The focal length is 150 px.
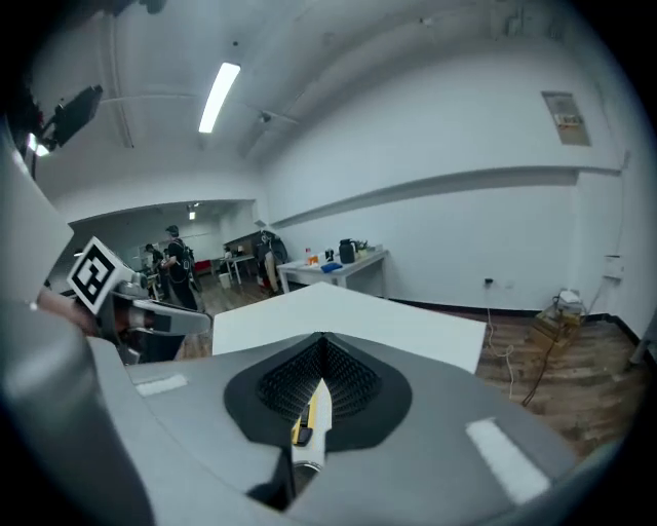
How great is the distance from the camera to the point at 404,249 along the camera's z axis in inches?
63.00

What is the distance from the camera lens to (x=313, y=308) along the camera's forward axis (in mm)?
599

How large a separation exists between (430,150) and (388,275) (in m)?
1.41

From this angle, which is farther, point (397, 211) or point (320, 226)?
point (320, 226)

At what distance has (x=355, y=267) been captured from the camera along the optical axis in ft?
4.25

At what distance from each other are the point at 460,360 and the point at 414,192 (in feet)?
5.17

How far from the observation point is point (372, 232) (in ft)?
6.00

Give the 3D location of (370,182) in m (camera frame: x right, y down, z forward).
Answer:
(0.467, -0.897, 1.626)

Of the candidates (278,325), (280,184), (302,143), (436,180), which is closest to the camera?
(278,325)

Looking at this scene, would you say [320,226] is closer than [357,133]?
No

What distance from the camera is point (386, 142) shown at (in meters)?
1.36

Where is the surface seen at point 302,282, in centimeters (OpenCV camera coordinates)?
(-51.1, 40.2, 291.6)

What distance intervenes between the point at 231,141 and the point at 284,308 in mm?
3688

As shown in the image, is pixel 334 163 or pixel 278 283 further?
pixel 278 283

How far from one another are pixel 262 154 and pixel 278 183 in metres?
1.08

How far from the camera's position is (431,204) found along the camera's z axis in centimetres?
130.0

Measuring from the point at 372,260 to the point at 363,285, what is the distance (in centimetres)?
62.1

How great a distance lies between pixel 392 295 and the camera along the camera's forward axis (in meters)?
1.82

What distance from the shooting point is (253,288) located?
3.28m

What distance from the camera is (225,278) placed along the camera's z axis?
150.80 inches

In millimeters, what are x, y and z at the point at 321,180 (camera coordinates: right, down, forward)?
(-104, -1156, 2071)

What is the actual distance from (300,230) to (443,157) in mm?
2323

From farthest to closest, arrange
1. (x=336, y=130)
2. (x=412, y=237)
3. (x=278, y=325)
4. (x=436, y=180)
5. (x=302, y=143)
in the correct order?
(x=302, y=143)
(x=336, y=130)
(x=412, y=237)
(x=436, y=180)
(x=278, y=325)
